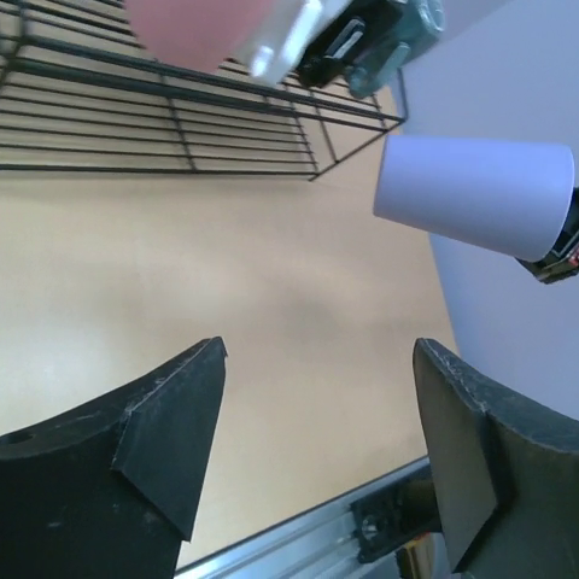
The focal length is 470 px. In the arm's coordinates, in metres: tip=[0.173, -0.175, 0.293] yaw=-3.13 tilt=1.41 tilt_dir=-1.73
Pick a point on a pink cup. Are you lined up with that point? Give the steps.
Pink cup: at (191, 35)
Where the gripper would land if lowered straight down: (27, 444)
Offset right in the picture ≈ -0.013 m (measured parallel to the ground, though from here the point appears right of the landing spot)
Offset up in the picture ≈ 0.250 m
Picture right, in the arm's axes = (cos(yaw), sin(yaw)) = (cos(-3.13), sin(-3.13)) = (-1.000, -0.012)
Picture up, in the arm's axes = (-sin(yaw), cos(yaw)) = (0.012, -1.000)
Move = offset right · picture right + offset up · picture up = -0.013 · (-1.000, -0.012) + 0.250 · (0.012, -1.000) = (0.016, -0.250) m
Target = tip + move = (0.173, -0.175) + (0.016, -0.250) = (0.189, -0.425) m
Length of the move = √(0.016² + (-0.250)²) = 0.251 m
Lined up (within 0.02 m)? 0.251 ≥ 0.02, so no
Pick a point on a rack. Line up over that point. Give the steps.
Rack: at (59, 93)
Where the gripper would land if lowered straight down: (27, 444)
Offset right in the picture ≈ -0.052 m (measured parallel to the ground, though from here the point appears right of the landing spot)
Offset up in the picture ≈ 0.294 m
Picture right, in the arm's axes = (cos(yaw), sin(yaw)) = (cos(-3.13), sin(-3.13)) = (-1.000, -0.012)
Picture up, in the arm's axes = (-sin(yaw), cos(yaw)) = (0.012, -1.000)
Move = offset right · picture right + offset up · picture up = -0.052 · (-1.000, -0.012) + 0.294 · (0.012, -1.000) = (0.056, -0.293) m
Target = tip + move = (0.173, -0.175) + (0.056, -0.293) = (0.229, -0.468) m
Length of the move = √(0.056² + (-0.293)²) = 0.298 m
Lined up to begin with (within 0.02 m)? 0.298 ≥ 0.02, so no
